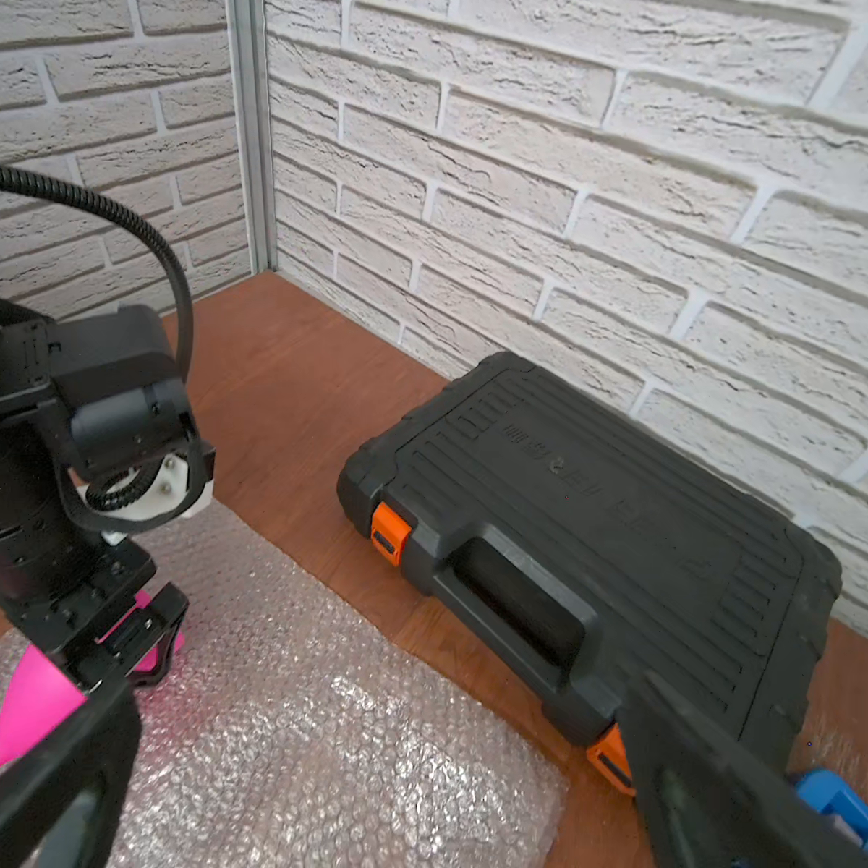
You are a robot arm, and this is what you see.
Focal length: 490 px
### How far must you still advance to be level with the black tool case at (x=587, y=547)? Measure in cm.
25.4 centimeters along the approach axis.

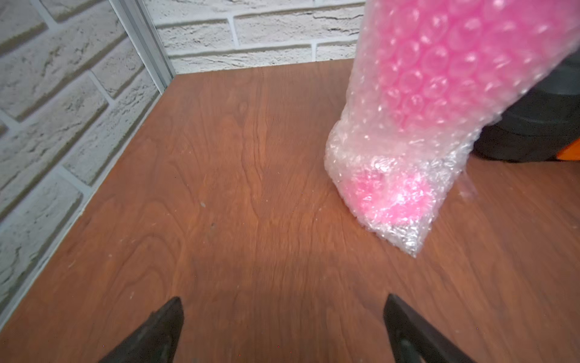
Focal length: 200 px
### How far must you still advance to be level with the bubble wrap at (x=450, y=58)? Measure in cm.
3.0 centimeters along the approach axis.

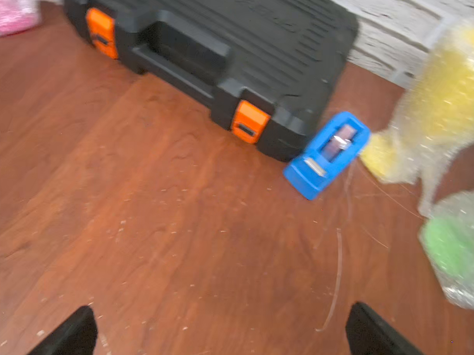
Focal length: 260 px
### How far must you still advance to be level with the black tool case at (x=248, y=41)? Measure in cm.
30.5 centimeters along the approach axis.

